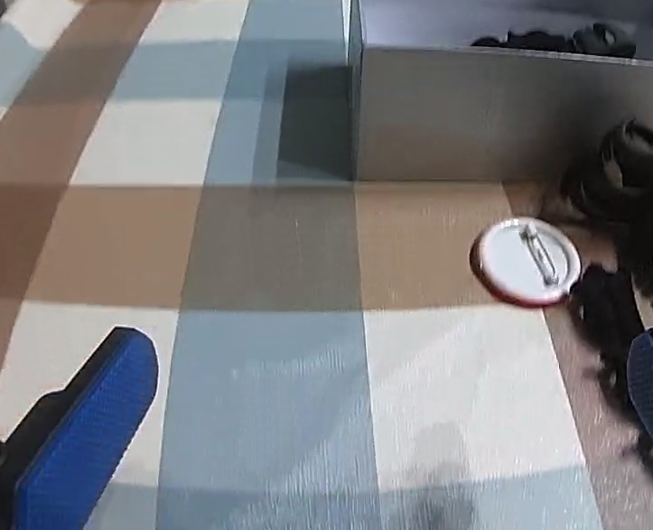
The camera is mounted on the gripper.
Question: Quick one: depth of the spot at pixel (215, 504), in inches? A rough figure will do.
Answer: 6 in.

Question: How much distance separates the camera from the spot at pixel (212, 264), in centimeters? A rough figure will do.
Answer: 20 cm.

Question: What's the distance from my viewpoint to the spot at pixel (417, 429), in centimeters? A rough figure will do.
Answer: 16 cm.

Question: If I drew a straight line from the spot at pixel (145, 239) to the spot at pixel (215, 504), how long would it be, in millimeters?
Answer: 105 mm.

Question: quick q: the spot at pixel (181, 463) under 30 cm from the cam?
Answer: Yes.

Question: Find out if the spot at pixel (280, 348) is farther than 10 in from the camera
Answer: No.

